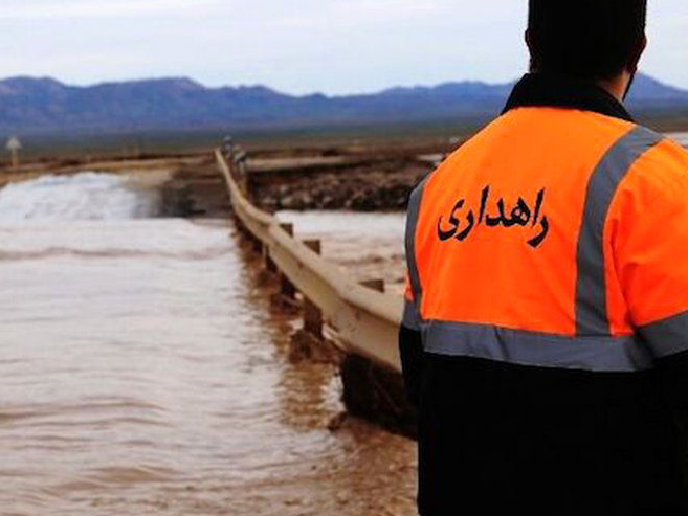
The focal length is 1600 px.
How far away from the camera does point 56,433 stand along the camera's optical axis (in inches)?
306

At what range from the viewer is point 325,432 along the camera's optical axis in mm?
7684

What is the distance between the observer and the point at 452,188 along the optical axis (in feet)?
9.27

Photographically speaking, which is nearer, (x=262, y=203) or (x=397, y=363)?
(x=397, y=363)

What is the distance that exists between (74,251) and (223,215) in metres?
6.53

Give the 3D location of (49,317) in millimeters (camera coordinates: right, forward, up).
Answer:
(-2300, 12491, -466)

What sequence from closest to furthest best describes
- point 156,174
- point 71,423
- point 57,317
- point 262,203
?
point 71,423 → point 57,317 → point 262,203 → point 156,174

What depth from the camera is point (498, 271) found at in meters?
2.67

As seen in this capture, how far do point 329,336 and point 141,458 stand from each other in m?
3.81

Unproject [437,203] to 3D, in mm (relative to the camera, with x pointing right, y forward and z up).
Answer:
(166, 2869, 97)

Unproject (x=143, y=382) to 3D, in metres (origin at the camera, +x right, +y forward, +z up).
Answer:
(-1.16, 9.25, -0.72)

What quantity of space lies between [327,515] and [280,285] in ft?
25.5

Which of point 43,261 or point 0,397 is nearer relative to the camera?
point 0,397

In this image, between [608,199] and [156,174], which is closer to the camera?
[608,199]

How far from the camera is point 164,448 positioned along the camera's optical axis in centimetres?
747

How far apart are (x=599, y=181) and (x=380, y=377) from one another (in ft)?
16.0

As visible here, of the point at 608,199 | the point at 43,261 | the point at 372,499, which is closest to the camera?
the point at 608,199

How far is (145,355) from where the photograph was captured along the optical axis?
10326mm

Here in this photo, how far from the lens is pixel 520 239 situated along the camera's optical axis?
8.66ft

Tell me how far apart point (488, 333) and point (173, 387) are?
660 cm

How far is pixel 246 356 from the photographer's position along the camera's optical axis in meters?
10.4

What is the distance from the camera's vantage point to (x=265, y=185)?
121ft

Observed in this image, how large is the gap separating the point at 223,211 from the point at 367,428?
61.9 ft
